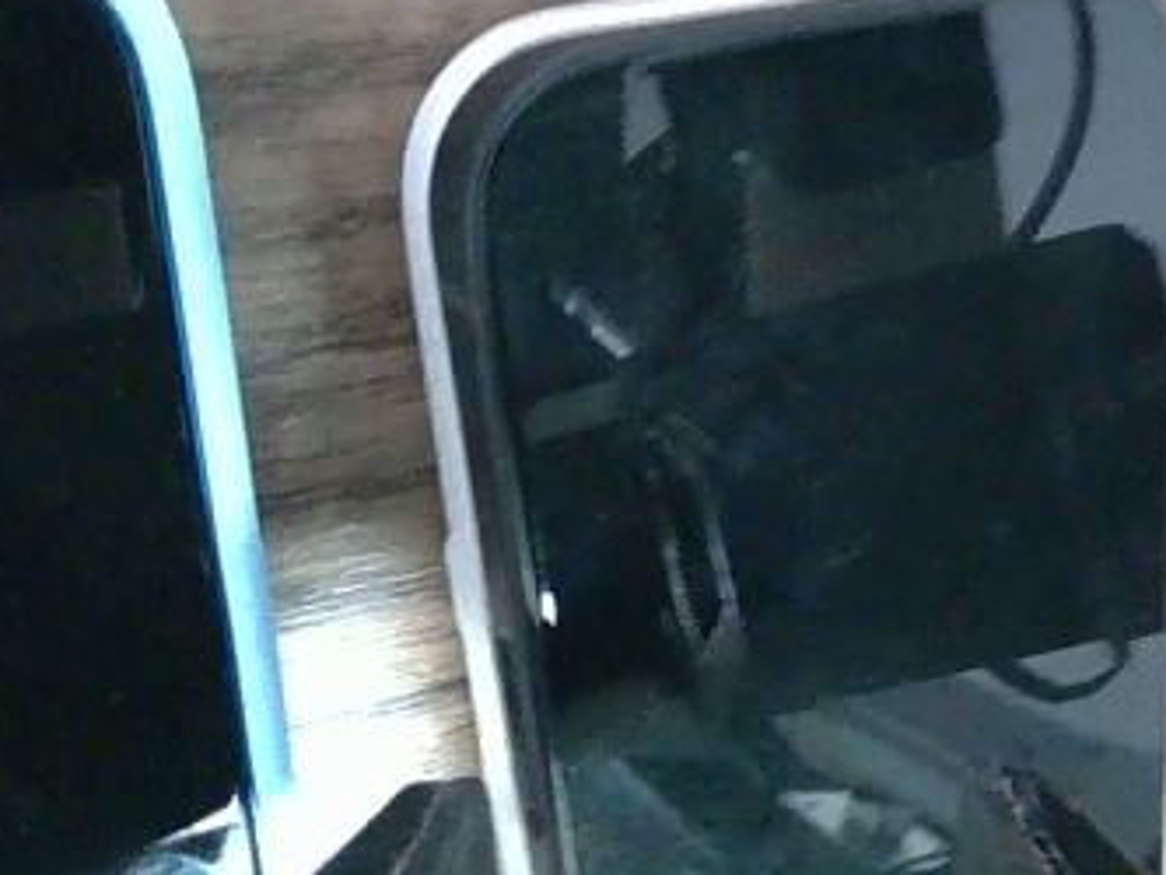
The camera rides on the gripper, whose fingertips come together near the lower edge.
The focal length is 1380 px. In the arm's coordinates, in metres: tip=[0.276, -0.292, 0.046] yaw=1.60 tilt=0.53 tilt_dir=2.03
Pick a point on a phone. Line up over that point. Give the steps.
Phone: at (793, 267)
Spot straight below the gripper: (547, 669)
Error right in the picture ~ 0.025 m
Error up in the picture ~ 0.035 m
Picture right, in the arm's axes = (cos(yaw), sin(yaw)) = (cos(1.60), sin(1.60)) = (-0.029, 1.000)
Picture up, in the arm's axes = (-sin(yaw), cos(yaw)) = (-1.000, -0.029)
Move = error right * picture right + error up * picture up = 0.025 * (-0.029, 1.000) + 0.035 * (-1.000, -0.029) = (-0.036, 0.024) m
Target = tip + move = (0.276, -0.292) + (-0.036, 0.024) = (0.240, -0.268) m
Length of the move = sqrt((-0.036)**2 + 0.024**2) = 0.043 m
Lined up before the move (within 0.02 m)? 0.043 >= 0.02, so no
